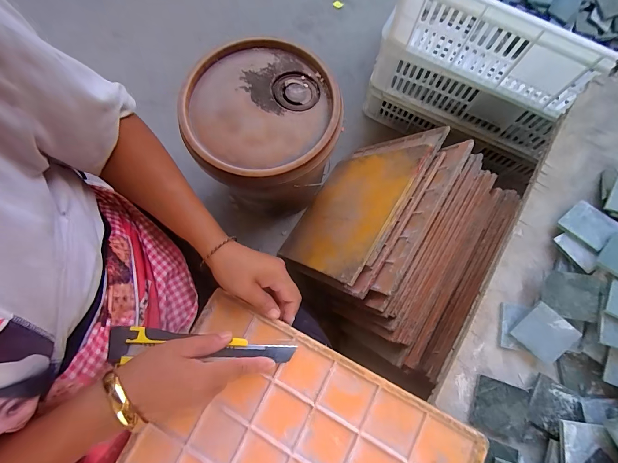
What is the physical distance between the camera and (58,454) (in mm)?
245

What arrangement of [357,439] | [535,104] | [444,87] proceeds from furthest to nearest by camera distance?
[444,87] > [535,104] > [357,439]

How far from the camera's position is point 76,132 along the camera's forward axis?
0.836 ft

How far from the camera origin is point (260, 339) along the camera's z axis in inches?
13.68

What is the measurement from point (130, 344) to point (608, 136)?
1.997ft

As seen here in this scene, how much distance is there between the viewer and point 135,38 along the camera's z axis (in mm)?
1069

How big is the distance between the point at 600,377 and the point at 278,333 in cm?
33.8

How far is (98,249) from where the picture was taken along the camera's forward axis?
29.8 cm

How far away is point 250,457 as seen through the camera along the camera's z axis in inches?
12.49

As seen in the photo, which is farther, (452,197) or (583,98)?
(452,197)

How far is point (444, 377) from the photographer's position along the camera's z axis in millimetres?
333

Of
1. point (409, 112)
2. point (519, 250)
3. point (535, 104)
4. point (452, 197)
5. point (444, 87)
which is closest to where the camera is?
point (519, 250)

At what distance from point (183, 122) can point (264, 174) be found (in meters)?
0.160

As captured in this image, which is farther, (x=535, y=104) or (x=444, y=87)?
(x=444, y=87)

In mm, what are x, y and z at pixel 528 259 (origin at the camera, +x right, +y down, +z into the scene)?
(255, 32, 356)

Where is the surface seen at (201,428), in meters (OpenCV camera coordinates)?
(-0.116, 0.213, 0.331)

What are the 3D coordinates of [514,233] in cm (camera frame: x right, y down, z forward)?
(24.6, 0.2, 36.7)

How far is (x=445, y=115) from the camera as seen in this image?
0.737 metres

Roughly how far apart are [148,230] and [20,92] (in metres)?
0.204

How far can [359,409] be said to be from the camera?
32.0cm

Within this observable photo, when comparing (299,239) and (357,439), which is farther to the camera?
(299,239)

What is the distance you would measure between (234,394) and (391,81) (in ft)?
2.295

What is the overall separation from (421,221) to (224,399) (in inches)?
15.91
